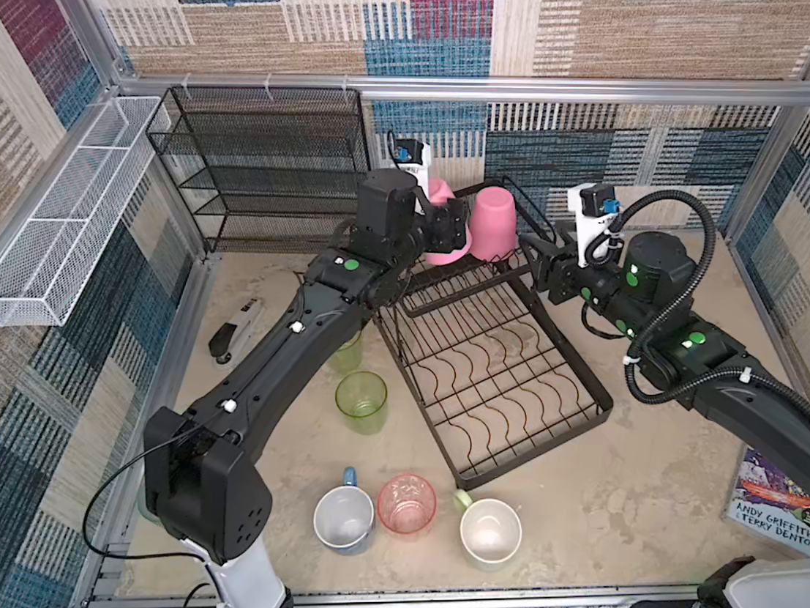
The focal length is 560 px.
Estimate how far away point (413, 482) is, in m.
0.777
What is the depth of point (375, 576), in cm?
80.5
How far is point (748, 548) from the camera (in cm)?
82.9
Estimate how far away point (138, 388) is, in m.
1.027
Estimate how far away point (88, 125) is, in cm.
86.2
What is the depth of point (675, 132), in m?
1.087
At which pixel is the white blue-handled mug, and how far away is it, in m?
(343, 515), 0.829 m
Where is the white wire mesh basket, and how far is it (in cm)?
(54, 246), 75.1 cm
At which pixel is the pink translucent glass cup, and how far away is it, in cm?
(407, 502), 86.2 cm
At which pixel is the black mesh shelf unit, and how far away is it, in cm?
(205, 135), 104.9 cm
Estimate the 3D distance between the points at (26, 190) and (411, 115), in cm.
61.5
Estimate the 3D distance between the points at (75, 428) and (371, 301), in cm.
57.3
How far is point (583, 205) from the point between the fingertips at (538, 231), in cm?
12.0
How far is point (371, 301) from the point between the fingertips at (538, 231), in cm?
27.1
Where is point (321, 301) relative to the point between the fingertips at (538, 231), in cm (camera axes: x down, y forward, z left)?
9.0, -18.7, 24.9
